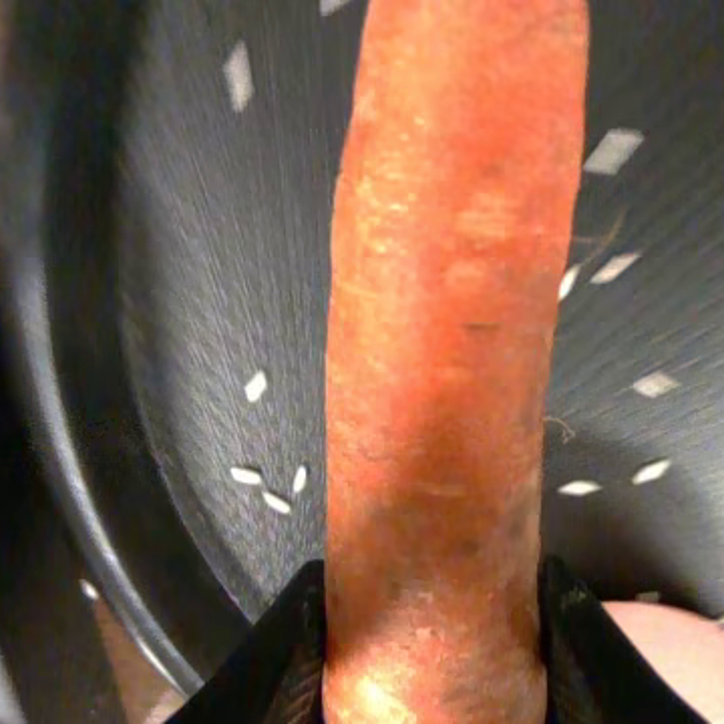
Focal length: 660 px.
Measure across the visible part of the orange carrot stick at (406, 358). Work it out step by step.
Actual size ≈ 2.7 cm
Opposite edges: (328, 353), (547, 367)
Size in the image = √((547 − 328)² + (367 − 353)²) = 219 px
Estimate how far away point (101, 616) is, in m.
0.188
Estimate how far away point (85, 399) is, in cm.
14.5
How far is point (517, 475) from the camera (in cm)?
8.0
